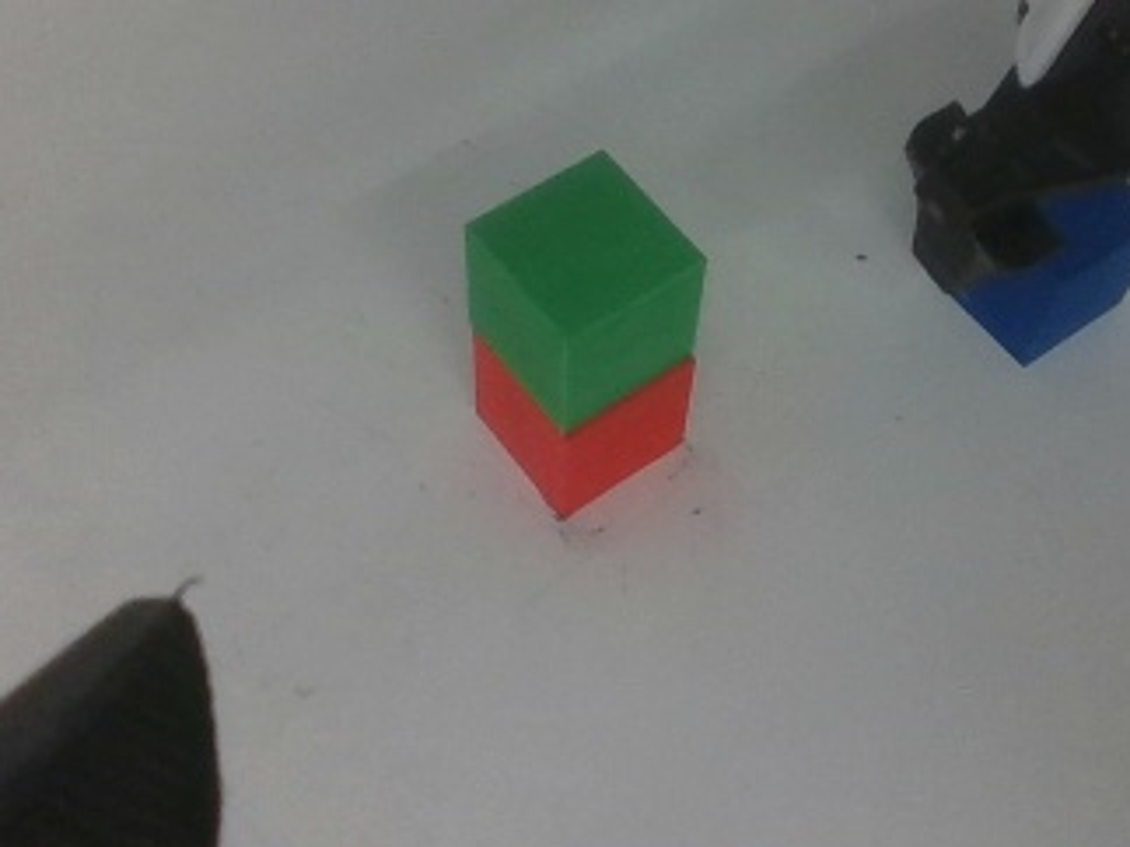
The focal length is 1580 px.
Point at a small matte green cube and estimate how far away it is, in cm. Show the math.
Location: (585, 271)
Edges: (524, 192), (645, 380)
Size in the image = √((645 − 524)² + (380 − 192)²) = 224 px
Real size ≈ 6.7 cm
Distance from the camera = focal length × real size ÷ size in the image = 1580 × 6.7 ÷ 224 = 47.3 cm
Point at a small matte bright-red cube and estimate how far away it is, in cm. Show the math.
Location: (578, 463)
Edges: (485, 423), (676, 445)
Size in the image = √((676 − 485)² + (445 − 423)²) = 192 px
Real size ≈ 6.3 cm
Distance from the camera = focal length × real size ÷ size in the image = 1580 × 6.3 ÷ 192 = 51.8 cm
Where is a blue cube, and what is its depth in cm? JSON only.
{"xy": [1037, 306], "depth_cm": 53.7}
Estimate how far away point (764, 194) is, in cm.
60.4
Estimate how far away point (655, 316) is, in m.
0.455
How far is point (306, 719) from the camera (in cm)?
46.7
